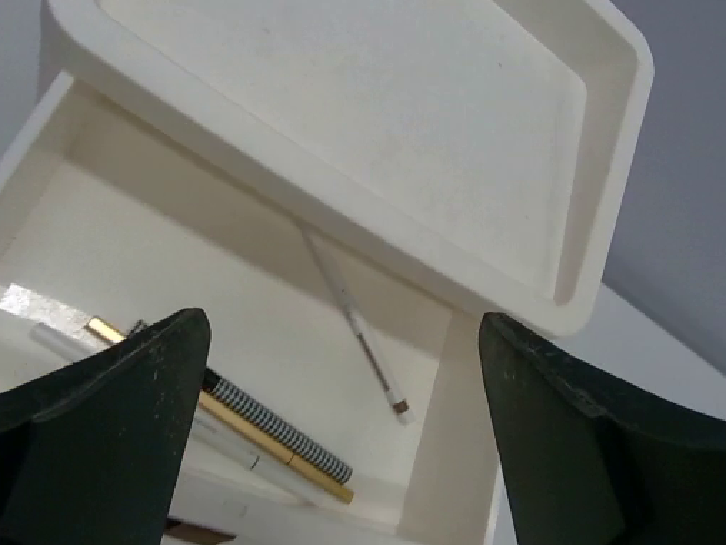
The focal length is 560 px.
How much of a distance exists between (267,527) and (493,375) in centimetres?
11.4

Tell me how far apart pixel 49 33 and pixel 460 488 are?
9.98 inches

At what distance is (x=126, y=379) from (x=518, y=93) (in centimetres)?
27.0

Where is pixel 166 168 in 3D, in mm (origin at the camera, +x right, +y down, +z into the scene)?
(-98, -52, 276)

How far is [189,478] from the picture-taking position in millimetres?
193

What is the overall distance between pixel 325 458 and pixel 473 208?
144 millimetres

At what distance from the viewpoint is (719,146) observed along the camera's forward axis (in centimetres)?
49.9

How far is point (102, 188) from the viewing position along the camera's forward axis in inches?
10.25

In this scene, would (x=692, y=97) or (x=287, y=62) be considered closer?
(x=287, y=62)

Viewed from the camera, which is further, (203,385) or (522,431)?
(203,385)

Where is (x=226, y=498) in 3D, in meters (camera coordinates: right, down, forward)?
(-0.048, 0.079, 0.197)

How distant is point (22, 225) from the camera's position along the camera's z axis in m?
0.239

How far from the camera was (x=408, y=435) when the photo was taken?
312 mm

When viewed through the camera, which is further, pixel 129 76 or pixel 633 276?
pixel 633 276

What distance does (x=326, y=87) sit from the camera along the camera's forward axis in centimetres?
24.3

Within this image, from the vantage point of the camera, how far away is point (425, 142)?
0.265 meters

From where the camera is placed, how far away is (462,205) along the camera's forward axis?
0.874ft

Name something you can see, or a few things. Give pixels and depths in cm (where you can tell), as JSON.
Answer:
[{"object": "shallow tray", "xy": [342, 63], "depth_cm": 25.1}, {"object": "thin white stick", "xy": [359, 335], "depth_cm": 31.0}, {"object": "black-and-gold striped pen", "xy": [270, 428], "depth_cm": 27.0}, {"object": "clear tube", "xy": [227, 442]}]
